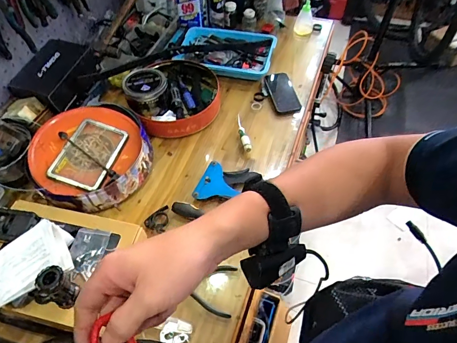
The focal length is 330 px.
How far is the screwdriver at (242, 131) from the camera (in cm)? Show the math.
Edges: (237, 114), (250, 151)
Actual size parallel to the image plane ≈ 11.1 cm
Size in pixels = √((250 - 237)² + (151 - 114)²) = 39 px
Distance = focal length × actual size / size in pixels = 330 × 11.1 / 39 = 93.9 cm
